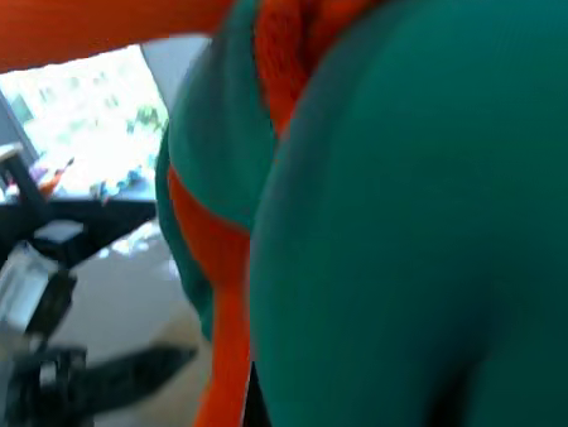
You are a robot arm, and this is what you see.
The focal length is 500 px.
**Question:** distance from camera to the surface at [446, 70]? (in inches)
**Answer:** Roughly 2.2 inches.

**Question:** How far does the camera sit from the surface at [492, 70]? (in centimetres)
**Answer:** Roughly 5.5 centimetres.

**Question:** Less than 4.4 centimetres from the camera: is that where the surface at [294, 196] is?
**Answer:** No.

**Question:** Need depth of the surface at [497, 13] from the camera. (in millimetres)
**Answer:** Roughly 57 millimetres.

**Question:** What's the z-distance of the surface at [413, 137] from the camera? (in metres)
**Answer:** Roughly 0.056 metres.

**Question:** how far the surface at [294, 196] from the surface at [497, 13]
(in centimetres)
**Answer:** Roughly 3.4 centimetres.

